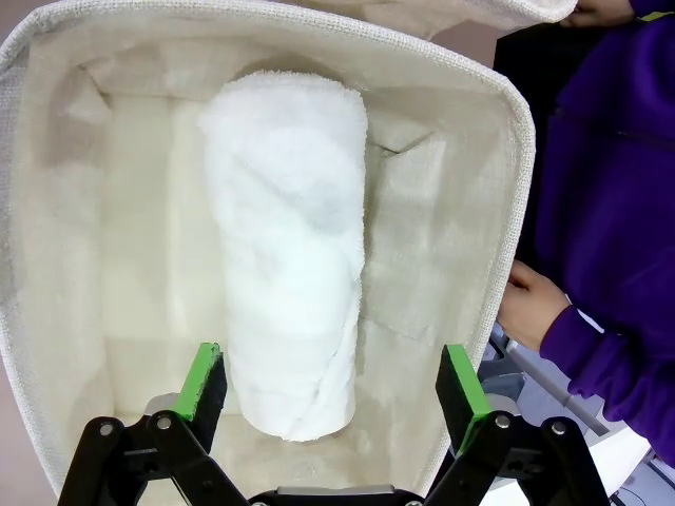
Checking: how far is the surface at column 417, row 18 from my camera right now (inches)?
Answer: 9 in
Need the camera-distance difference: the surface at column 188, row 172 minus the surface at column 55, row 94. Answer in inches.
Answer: 4 in
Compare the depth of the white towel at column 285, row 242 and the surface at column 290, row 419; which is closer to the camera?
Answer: the white towel at column 285, row 242
